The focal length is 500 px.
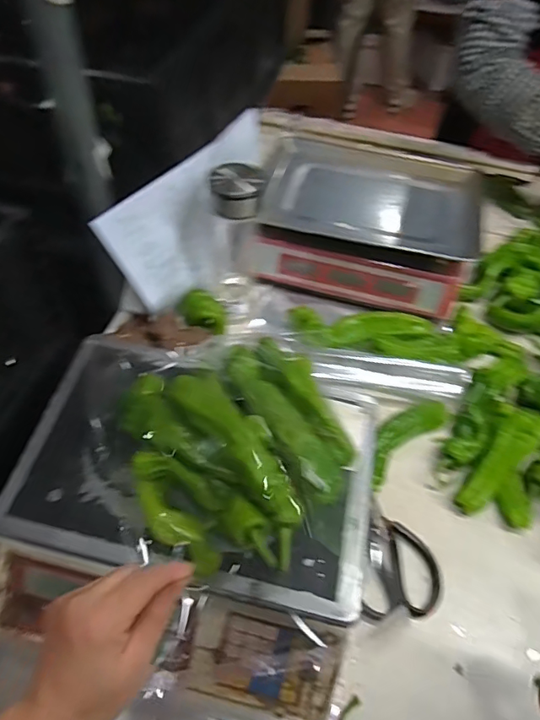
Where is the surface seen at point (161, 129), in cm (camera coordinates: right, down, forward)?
(-16.5, -34.9, 75.5)

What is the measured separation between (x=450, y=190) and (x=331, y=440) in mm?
514

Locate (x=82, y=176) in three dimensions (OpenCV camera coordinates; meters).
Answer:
(-0.225, -0.218, 0.588)

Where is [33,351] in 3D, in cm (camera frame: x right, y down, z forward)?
(-30.1, -1.1, 61.5)

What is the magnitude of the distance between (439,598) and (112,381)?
0.415 m

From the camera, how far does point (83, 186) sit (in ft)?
1.965

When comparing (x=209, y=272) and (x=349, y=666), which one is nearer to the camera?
(x=349, y=666)

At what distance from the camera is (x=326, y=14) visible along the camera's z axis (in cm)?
246.1

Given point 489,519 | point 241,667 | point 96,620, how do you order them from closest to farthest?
1. point 96,620
2. point 241,667
3. point 489,519

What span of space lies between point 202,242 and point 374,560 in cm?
45.1

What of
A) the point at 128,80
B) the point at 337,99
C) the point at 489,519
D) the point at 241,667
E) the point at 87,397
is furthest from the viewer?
the point at 337,99

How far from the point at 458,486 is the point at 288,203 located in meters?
0.473

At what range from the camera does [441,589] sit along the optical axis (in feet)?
1.741

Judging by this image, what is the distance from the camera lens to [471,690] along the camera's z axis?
18.83 inches

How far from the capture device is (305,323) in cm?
72.1

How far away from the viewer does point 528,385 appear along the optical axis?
67.6cm

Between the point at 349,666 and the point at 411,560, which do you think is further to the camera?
the point at 411,560

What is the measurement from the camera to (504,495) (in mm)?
592

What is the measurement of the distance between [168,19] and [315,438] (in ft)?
3.562

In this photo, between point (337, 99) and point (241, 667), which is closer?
point (241, 667)

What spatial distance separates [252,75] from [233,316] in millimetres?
511

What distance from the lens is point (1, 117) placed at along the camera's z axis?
2.776ft

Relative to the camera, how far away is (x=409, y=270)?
2.418 feet
